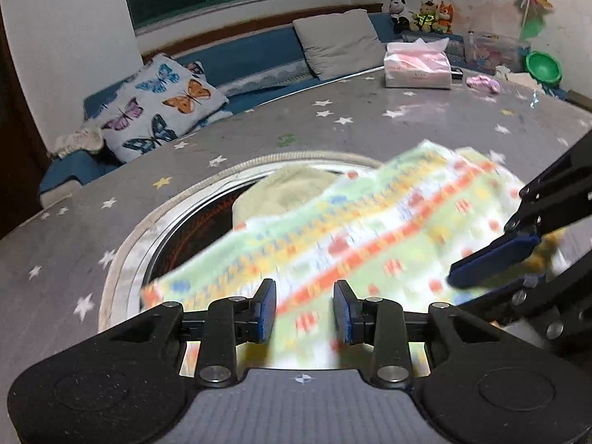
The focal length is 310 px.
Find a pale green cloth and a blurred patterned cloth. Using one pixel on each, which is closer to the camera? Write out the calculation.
Pale green cloth: pixel (290, 191), depth ≈ 28.2 cm
Blurred patterned cloth: pixel (343, 236), depth ≈ 20.6 cm
Depths: 20.6 < 28.2
Closer: blurred patterned cloth
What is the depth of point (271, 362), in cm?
14.7
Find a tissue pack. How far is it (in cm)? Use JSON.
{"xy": [419, 67], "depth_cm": 45.5}
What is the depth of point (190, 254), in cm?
24.8
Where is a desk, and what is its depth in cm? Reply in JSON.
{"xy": [57, 253], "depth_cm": 27.3}
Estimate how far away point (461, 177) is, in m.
0.234
